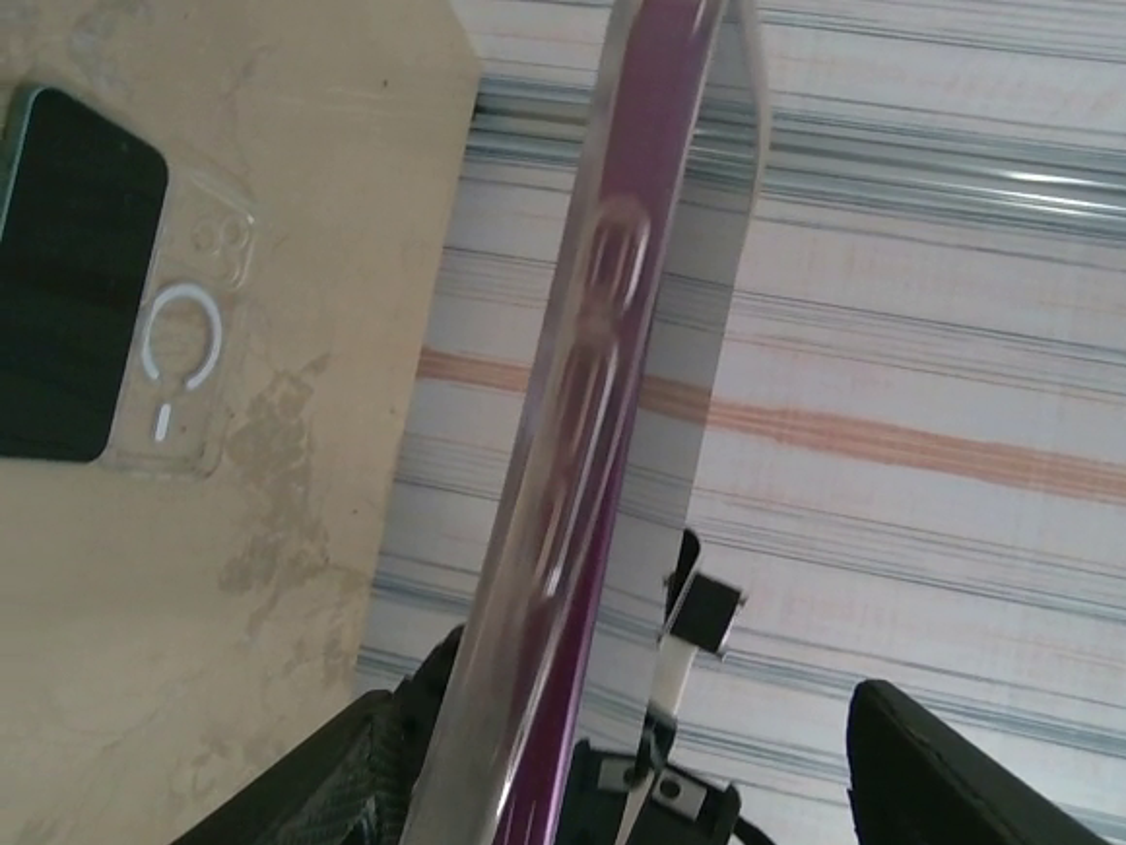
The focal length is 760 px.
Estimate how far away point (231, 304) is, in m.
0.42
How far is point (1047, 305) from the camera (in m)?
0.69
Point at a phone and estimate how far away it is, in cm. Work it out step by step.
Location: (84, 185)
Opposite edges: (84, 103), (84, 461)
Apparent size = 461 − 103 = 358 px
Actual size ≈ 15.1 cm
Depth = focal length × actual size ÷ apparent size = 760 × 15.1 ÷ 358 = 32.1 cm
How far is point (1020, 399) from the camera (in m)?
0.69
